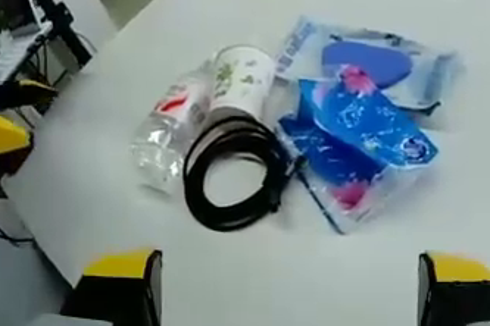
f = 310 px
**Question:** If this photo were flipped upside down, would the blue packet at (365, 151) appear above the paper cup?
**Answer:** yes

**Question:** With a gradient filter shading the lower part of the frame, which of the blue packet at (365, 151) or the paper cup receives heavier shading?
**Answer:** the blue packet

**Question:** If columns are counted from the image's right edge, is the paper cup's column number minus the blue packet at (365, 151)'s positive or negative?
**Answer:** positive

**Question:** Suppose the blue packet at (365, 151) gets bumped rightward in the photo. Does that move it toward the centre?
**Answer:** no

